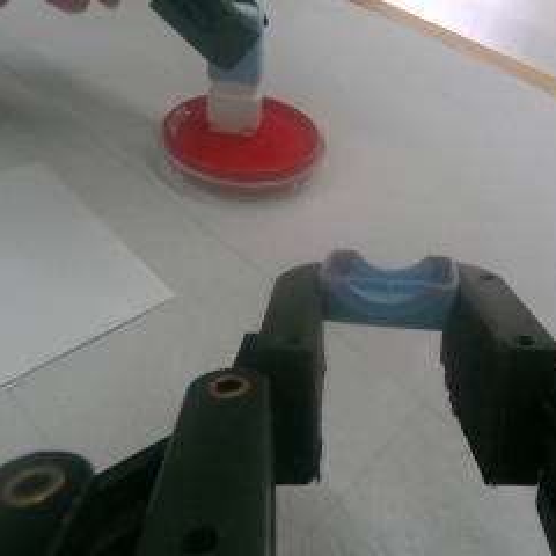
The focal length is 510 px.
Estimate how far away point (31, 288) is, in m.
0.176
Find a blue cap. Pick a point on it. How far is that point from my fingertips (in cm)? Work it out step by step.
Where the fingertips would meet: at (379, 306), depth ≈ 11.2 cm
Blue cap: at (388, 288), depth ≈ 8.3 cm
Forward = object depth − fingertip depth = 8.3 − 11.2 = -2.9 cm
Right of the fingertips ≈ -0.1 cm
Down from the fingertips ≈ -0.5 cm
Straight-line distance = √(forward² + right² + down²) = √((-2.9)² + (-0.1)² + (-0.5)²) = 2.9 cm
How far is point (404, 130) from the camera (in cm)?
30.2
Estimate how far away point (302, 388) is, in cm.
6.4
